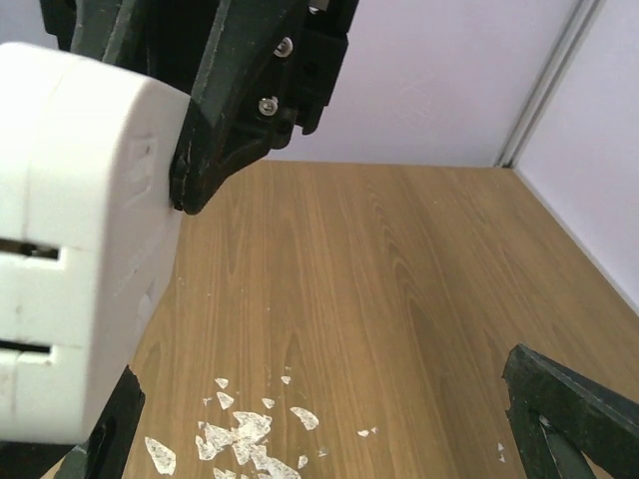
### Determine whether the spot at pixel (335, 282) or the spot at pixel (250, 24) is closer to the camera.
The spot at pixel (250, 24).

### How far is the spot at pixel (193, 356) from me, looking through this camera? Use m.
Around 0.370 meters.

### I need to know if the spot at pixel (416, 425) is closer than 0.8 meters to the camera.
Yes.

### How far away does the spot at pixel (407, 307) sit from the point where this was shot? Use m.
Around 0.447 meters.

